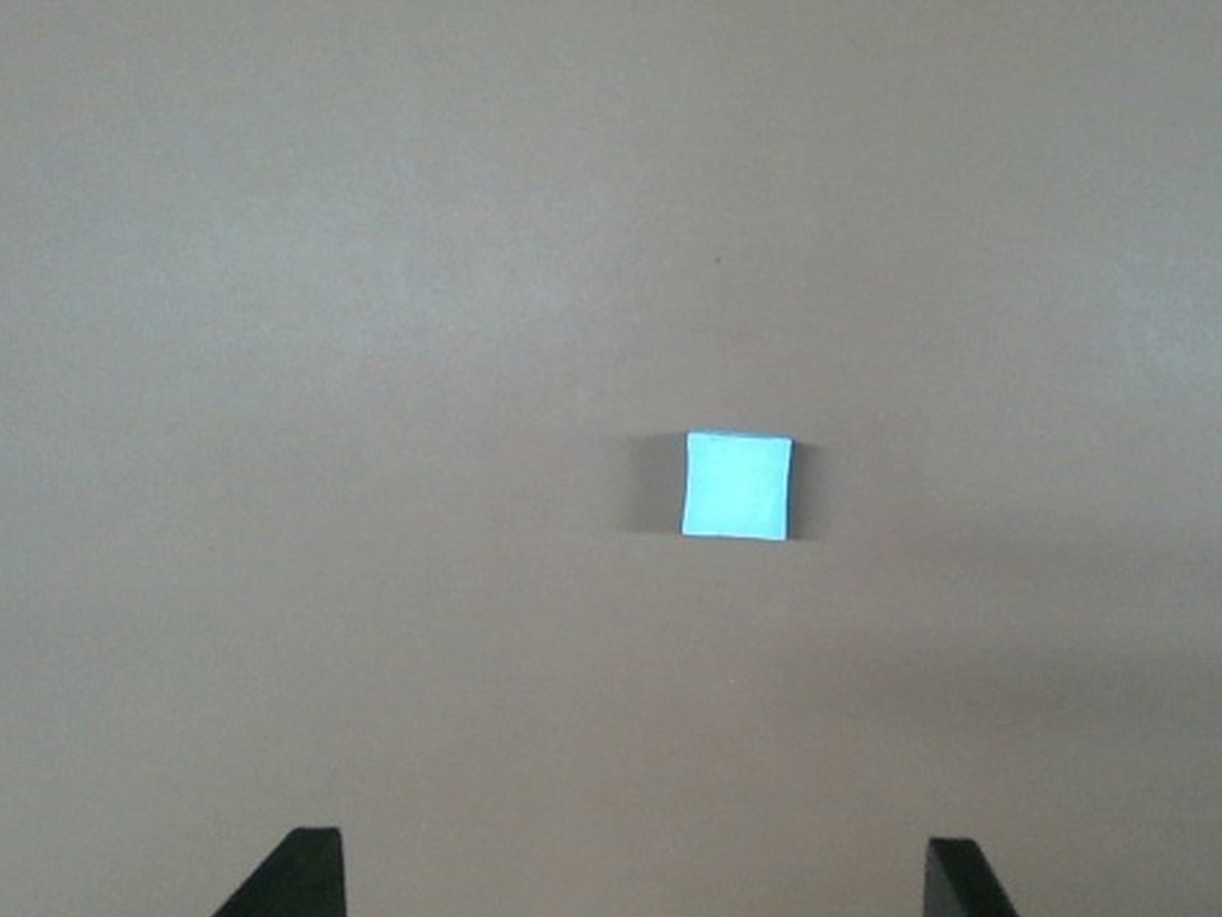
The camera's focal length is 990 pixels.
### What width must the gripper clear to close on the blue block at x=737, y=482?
5.7 centimetres

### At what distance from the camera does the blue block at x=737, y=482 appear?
57.3 centimetres

